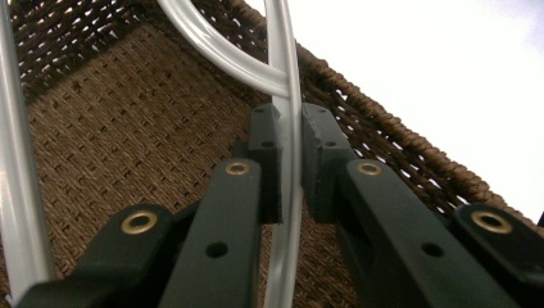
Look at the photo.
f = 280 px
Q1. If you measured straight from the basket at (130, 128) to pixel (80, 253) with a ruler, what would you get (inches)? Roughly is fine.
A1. 4 inches

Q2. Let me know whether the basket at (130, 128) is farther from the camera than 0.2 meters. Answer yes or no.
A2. Yes

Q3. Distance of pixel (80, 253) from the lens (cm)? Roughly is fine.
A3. 22 centimeters

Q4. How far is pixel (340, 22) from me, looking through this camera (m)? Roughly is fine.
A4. 0.32 meters

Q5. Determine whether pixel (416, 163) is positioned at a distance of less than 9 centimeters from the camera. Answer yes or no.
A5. No

